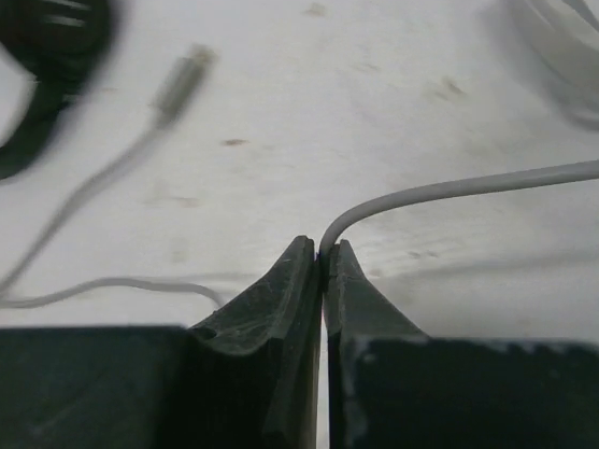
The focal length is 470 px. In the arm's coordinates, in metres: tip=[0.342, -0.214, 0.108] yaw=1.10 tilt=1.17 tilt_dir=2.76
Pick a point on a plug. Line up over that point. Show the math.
Plug: at (183, 78)
Where the gripper would land: (366, 278)
Offset right in the image ≈ -0.108 m
Offset up in the image ≈ 0.117 m
Image right, in the arm's axes = (cos(yaw), sin(yaw)) = (cos(1.10), sin(1.10)) = (0.454, 0.891)
Image up, in the arm's axes = (-sin(yaw), cos(yaw)) = (-0.891, 0.454)
Move = offset right × image right + offset up × image up = -0.108 × (0.454, 0.891) + 0.117 × (-0.891, 0.454) = (-0.153, -0.043) m
New position = tip + move = (0.342, -0.214) + (-0.153, -0.043) = (0.189, -0.257) m
Distance to move = √((-0.153)² + (-0.043)²) = 0.159 m
Lined up before moving (within 0.02 m)? 0.159 ≥ 0.02, so no
